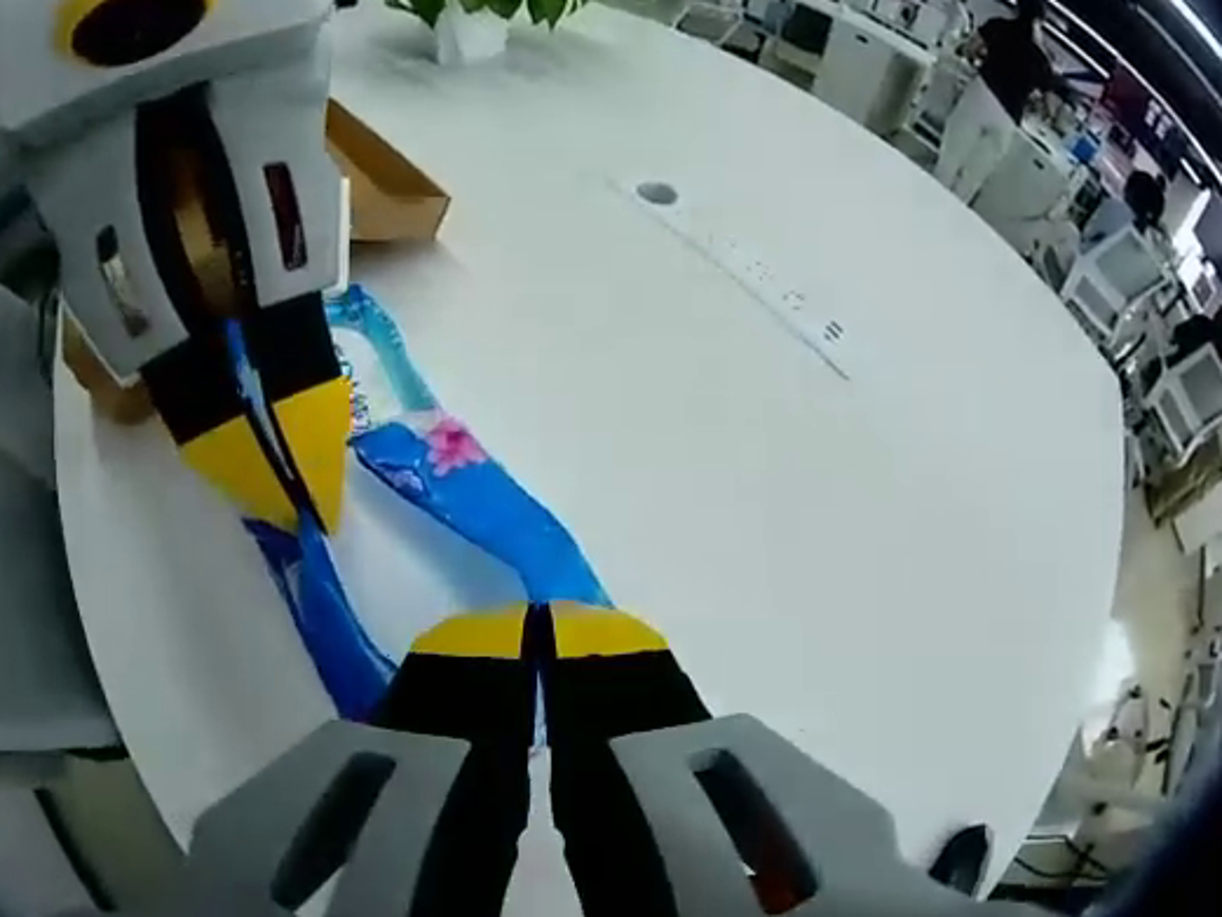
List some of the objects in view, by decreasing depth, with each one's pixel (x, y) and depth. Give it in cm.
- white cabinet: [861, 76]; 194.5 cm
- white power strip: [796, 310]; 37.2 cm
- brown cardboard box: [392, 200]; 31.5 cm

